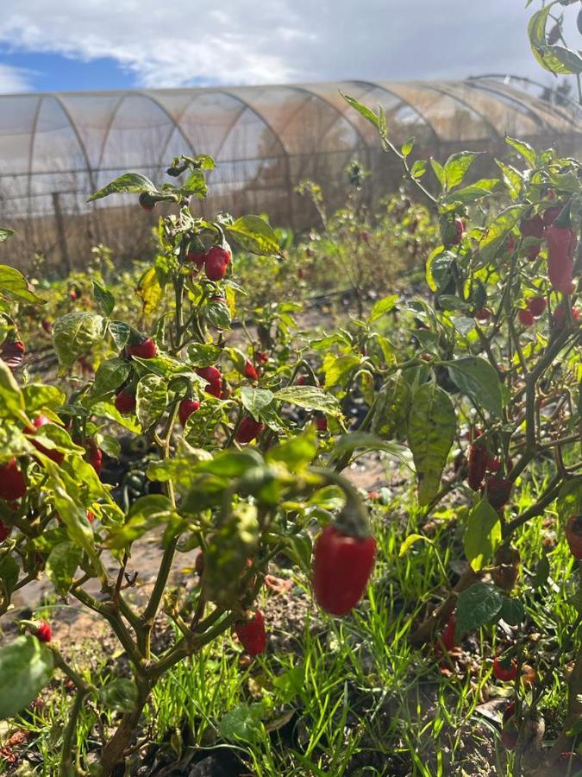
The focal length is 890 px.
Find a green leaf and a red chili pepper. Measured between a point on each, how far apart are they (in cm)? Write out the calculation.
Green leaf: at (430, 437), depth ≈ 61.2 cm
Red chili pepper: at (341, 569), depth ≈ 46.9 cm
Difference across the image ≈ 9.2 cm
Depth difference = 61.2 - 46.9 = 14.3 cm
Total distance = √(difference across the image² + depth difference²) = √(9.2² + 14.3²) = 17.0 cm
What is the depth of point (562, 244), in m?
0.717
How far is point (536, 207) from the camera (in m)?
0.756
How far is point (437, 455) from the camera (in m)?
0.613
